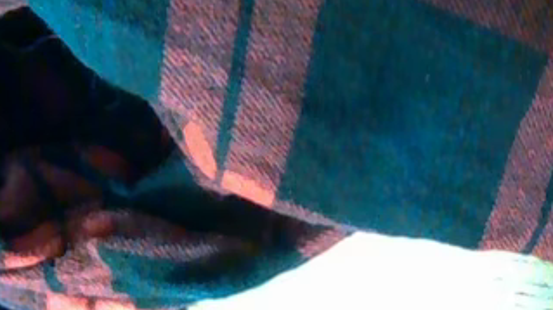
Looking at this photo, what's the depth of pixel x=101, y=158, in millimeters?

170 mm

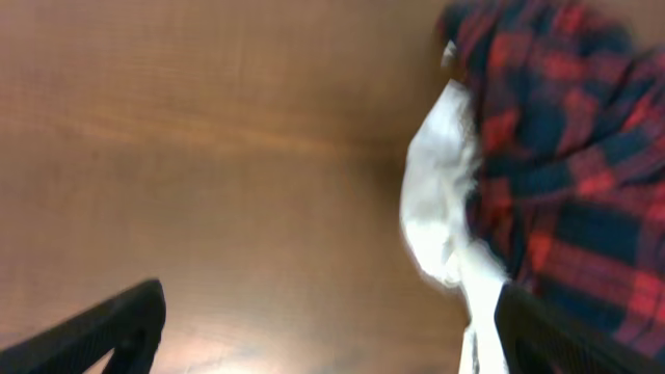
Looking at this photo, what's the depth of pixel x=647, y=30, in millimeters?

375 mm

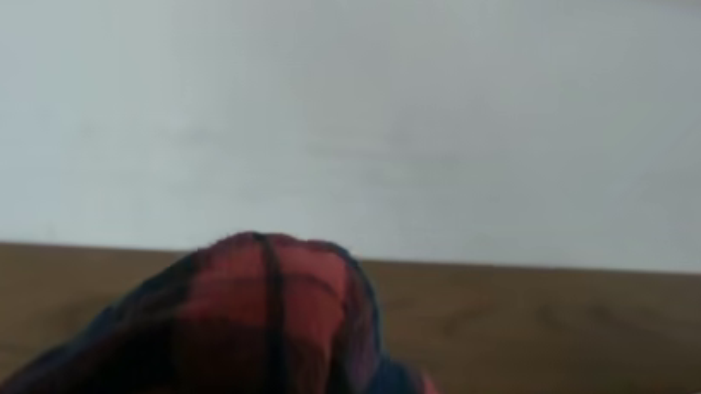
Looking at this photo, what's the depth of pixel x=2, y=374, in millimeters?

427 mm

